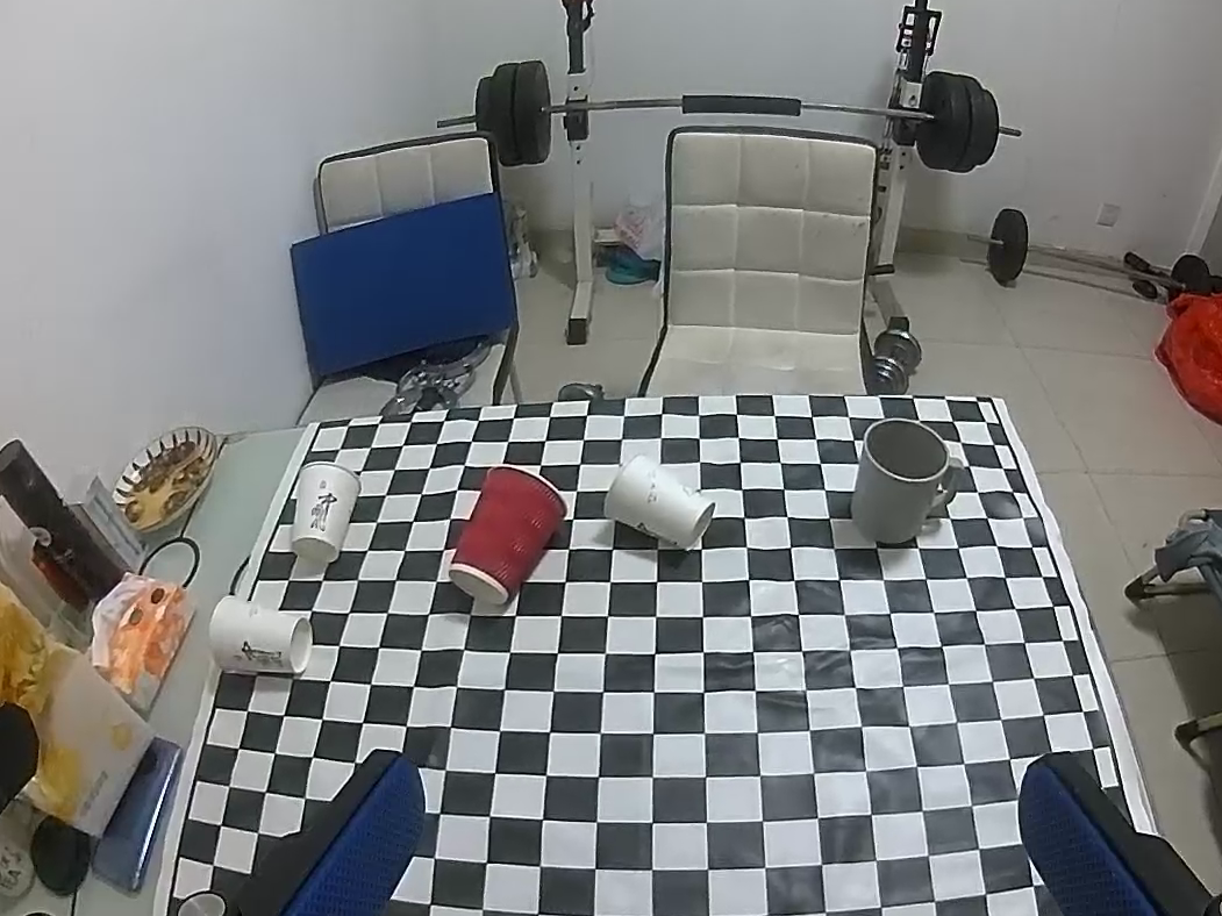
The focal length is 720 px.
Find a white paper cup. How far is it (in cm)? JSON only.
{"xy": [659, 505], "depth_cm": 67.5}
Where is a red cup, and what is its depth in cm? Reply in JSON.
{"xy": [506, 534], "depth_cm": 63.6}
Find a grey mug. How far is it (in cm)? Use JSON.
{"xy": [901, 479], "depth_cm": 65.1}
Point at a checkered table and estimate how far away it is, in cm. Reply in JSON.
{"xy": [704, 752], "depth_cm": 58.1}
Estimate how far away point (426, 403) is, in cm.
128.8
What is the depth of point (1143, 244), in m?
2.500
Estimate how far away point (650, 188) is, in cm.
226.3
